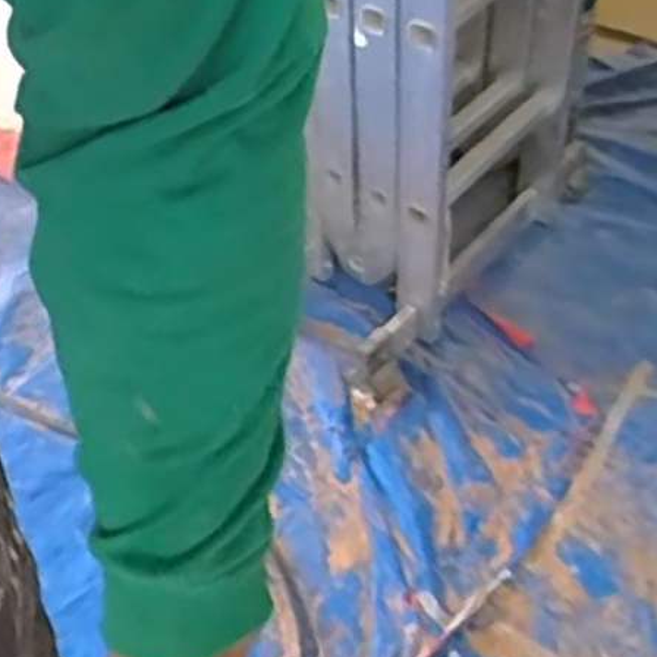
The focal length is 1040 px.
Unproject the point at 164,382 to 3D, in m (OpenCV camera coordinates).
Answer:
(-0.060, 0.019, 0.386)

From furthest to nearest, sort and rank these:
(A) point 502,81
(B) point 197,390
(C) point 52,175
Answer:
1. (A) point 502,81
2. (B) point 197,390
3. (C) point 52,175

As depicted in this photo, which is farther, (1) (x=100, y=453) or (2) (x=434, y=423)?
(2) (x=434, y=423)

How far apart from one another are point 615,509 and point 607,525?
33 millimetres

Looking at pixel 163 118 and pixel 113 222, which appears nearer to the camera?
pixel 163 118

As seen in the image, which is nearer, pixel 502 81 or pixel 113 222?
pixel 113 222

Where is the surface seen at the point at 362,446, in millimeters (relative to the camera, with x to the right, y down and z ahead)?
(42, 153, 1466)

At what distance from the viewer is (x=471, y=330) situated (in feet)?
5.245

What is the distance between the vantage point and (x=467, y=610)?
133.6 centimetres

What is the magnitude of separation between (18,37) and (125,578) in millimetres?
211

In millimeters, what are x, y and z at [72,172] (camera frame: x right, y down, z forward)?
(-85, -52, 338)

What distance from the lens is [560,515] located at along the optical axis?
1420 millimetres

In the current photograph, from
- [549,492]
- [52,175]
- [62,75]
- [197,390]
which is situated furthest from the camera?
[549,492]

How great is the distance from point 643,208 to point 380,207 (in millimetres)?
544

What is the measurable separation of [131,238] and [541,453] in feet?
3.851

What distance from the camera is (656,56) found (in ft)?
6.811

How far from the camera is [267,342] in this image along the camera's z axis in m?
0.395

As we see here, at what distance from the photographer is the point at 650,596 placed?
1328 mm

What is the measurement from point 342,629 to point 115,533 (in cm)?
93.1

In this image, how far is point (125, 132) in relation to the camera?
0.321 metres

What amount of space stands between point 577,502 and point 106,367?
3.724 ft

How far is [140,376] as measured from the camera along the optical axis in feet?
1.259

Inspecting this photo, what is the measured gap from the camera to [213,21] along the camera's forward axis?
0.291 meters
